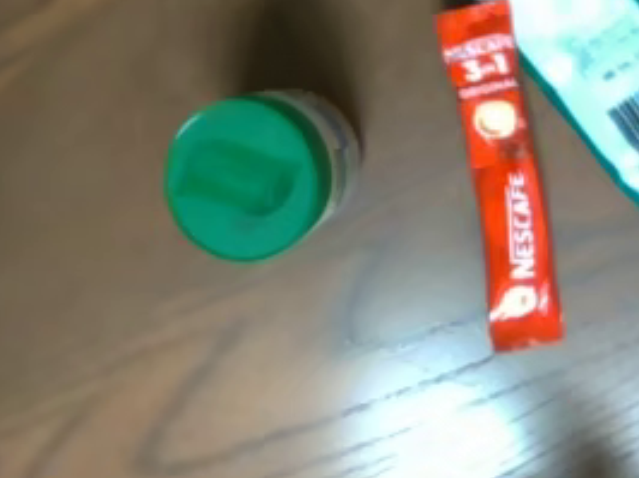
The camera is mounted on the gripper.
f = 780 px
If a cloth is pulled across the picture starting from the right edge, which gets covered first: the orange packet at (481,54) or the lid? the orange packet
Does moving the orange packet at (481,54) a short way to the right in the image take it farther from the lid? yes
